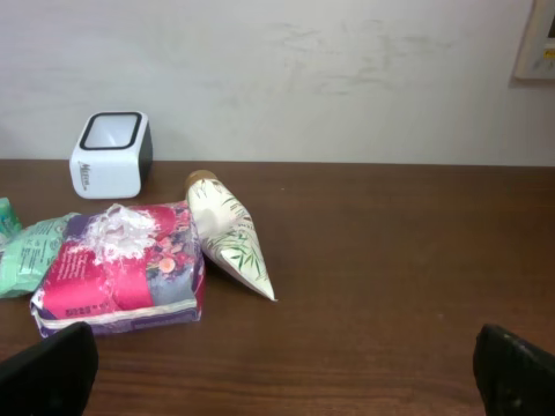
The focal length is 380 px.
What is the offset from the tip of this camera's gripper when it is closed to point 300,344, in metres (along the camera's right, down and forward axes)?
(0.018, 0.076, 0.207)

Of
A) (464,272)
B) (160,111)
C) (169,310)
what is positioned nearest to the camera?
(169,310)

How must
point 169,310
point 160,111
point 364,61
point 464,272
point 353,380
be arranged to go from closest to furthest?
point 353,380 < point 169,310 < point 464,272 < point 364,61 < point 160,111

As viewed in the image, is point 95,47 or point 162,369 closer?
point 162,369

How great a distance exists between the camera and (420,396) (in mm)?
261

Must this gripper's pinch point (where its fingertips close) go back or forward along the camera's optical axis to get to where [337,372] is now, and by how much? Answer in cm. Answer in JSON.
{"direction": "forward", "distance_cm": 18.4}

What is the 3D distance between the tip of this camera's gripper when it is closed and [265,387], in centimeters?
19.8

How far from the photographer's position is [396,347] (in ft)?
0.981

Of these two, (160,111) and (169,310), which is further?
(160,111)

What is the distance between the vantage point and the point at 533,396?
2.86 inches

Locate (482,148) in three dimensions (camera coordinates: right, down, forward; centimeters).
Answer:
(33.9, -9.8, 61.2)

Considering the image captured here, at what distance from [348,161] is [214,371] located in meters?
0.437

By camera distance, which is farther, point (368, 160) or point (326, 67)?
point (368, 160)

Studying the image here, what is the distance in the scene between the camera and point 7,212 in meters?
0.396

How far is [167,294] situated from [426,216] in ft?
1.104

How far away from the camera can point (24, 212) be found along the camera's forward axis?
48.7cm

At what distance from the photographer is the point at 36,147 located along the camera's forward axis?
636 millimetres

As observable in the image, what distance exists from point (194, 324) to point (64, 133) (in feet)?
1.542

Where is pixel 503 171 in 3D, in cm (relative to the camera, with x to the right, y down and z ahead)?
(36.9, -5.9, 60.5)

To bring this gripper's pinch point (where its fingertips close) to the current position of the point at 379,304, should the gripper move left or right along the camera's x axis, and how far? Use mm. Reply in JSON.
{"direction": "right", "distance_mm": 93}

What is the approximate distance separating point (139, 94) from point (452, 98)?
19.17 inches

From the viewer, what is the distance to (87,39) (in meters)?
0.549

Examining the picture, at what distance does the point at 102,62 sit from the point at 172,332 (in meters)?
0.446

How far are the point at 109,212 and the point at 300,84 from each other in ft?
1.140

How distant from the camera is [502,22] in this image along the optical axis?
20.43 inches

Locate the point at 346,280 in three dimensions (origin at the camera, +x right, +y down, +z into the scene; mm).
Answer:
(68, 72, 371)

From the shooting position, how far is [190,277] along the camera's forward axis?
29.9cm
